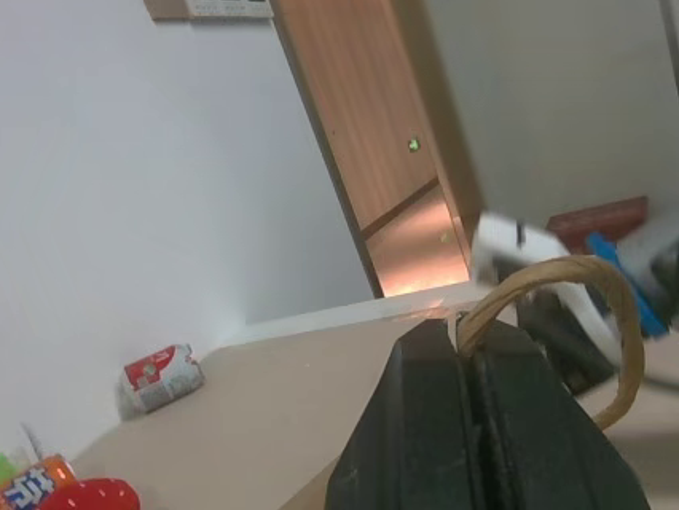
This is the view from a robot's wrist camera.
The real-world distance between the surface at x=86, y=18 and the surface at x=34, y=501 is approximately 64.9 cm.
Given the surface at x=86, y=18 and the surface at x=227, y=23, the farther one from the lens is the surface at x=227, y=23.
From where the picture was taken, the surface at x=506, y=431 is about 6.3 cm away.
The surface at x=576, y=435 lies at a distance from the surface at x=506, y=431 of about 0.8 cm.
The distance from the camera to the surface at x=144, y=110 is 96.2 cm.
